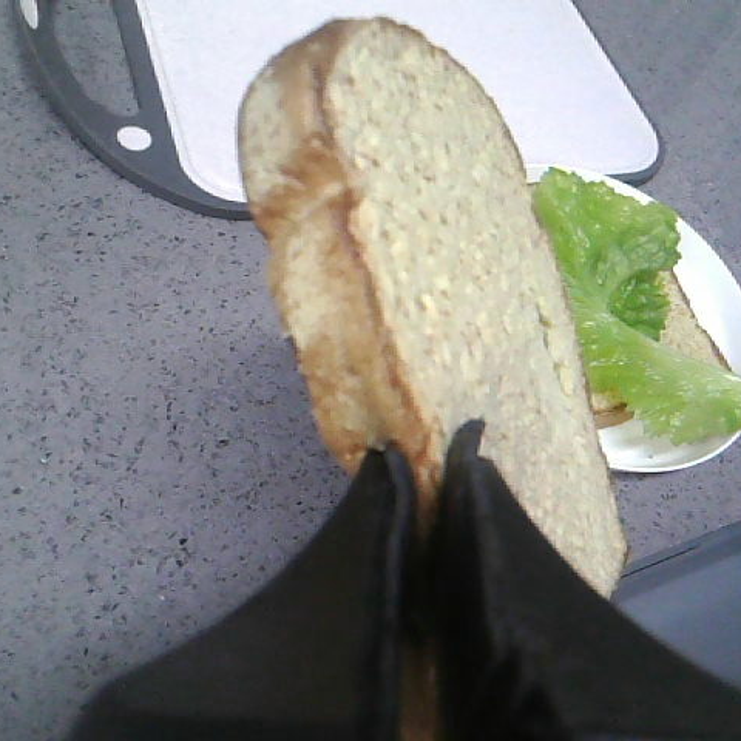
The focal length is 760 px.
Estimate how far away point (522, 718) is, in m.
0.064
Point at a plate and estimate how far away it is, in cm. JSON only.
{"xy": [718, 301], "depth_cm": 41.8}
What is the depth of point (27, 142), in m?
0.351
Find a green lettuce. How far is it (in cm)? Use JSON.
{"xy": [615, 243], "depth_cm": 37.5}
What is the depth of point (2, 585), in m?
0.254
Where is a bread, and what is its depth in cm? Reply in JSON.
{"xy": [416, 284], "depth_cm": 12.5}
